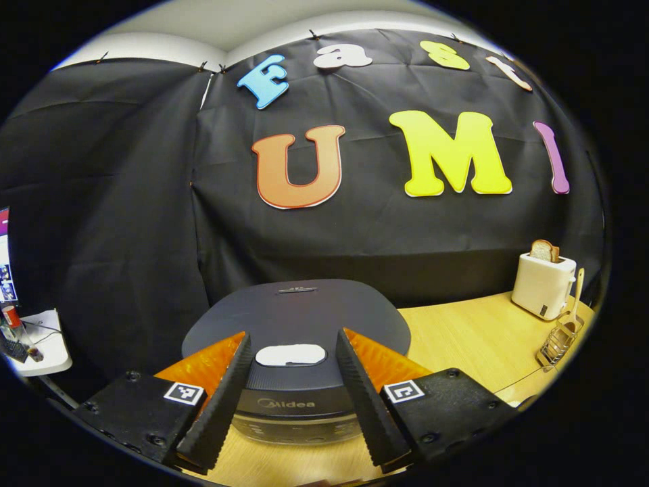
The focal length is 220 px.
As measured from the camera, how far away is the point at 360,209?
0.556 m

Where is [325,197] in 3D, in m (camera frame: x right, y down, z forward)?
(0.005, -0.141, 0.575)

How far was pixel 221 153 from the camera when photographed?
64.7cm

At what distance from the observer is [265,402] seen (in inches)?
3.61

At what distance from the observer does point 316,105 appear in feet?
1.878

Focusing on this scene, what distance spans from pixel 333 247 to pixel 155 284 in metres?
0.605

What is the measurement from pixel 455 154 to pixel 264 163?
0.571 metres

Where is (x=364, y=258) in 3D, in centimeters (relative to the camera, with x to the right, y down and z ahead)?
(10.6, 4.4, 56.4)

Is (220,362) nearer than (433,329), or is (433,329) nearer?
(220,362)

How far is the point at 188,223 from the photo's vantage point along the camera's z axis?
652 mm

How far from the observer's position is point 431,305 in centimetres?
56.5

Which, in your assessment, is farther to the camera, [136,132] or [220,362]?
[136,132]

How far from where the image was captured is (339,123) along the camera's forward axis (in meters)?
0.556

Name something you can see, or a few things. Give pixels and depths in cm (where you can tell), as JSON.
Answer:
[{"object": "dark rice cooker", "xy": [299, 314], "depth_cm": 19.7}, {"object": "wooden spoon", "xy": [574, 297]}, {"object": "holder", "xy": [556, 341]}]

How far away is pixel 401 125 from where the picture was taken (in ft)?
1.597

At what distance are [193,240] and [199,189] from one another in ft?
0.691

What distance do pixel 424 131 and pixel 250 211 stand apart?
579mm

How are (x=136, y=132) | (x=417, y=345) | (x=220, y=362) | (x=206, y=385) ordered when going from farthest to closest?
(x=136, y=132) → (x=417, y=345) → (x=220, y=362) → (x=206, y=385)
